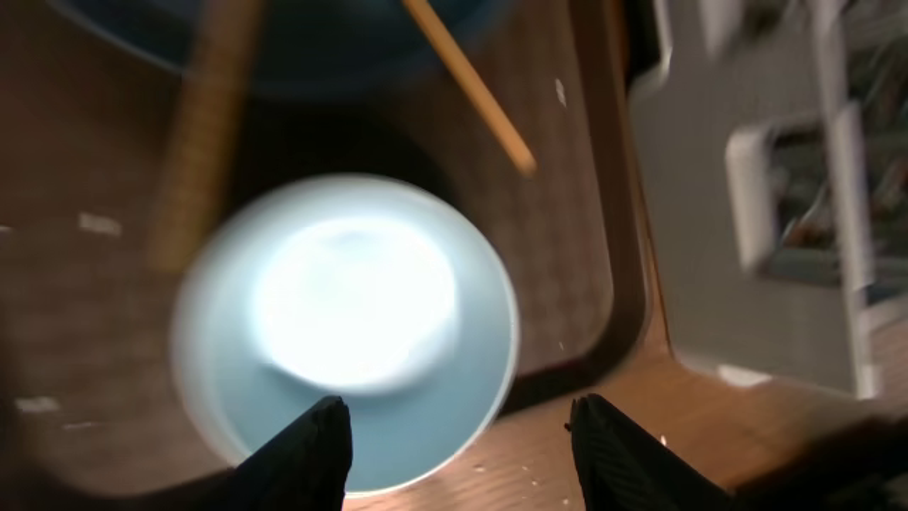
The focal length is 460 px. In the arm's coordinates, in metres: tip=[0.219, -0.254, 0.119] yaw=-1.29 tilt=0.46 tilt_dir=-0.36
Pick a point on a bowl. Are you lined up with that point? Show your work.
Bowl: pixel (348, 303)
Spot straight below the gripper: (379, 305)
Gap right in the picture ≈ -0.014 m
Gap up in the picture ≈ 0.002 m
Picture right, in the arm's axes = (cos(yaw), sin(yaw)) = (cos(-1.29), sin(-1.29)) = (0.277, -0.961)
Picture up, in the arm's axes = (-sin(yaw), cos(yaw)) = (0.961, 0.277)
Move = gap right × picture right + gap up × picture up = -0.014 × (0.277, -0.961) + 0.002 × (0.961, 0.277) = (-0.002, 0.014) m
Goal = tip + move = (0.219, -0.254) + (-0.002, 0.014) = (0.217, -0.240) m
Distance to move = √((-0.002)² + 0.014²) = 0.014 m
Lined up (within 0.02 m)? 0.014 < 0.02, so yes
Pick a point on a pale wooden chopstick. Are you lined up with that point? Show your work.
Pale wooden chopstick: pixel (451, 56)
Spot straight below the gripper: (379, 305)
Gap right in the picture ≈ 0.019 m
Gap up in the picture ≈ 0.097 m
Picture right, in the arm's axes = (cos(yaw), sin(yaw)) = (cos(-1.29), sin(-1.29)) = (0.277, -0.961)
Picture up, in the arm's axes = (-sin(yaw), cos(yaw)) = (0.961, 0.277)
Move = gap right × picture right + gap up × picture up = 0.019 × (0.277, -0.961) + 0.097 × (0.961, 0.277) = (0.098, 0.009) m
Goal = tip + move = (0.219, -0.254) + (0.098, 0.009) = (0.317, -0.245) m
Distance to move = √(0.098² + 0.009²) = 0.098 m
Lined up (within 0.02 m)? 0.098 ≥ 0.02, so no
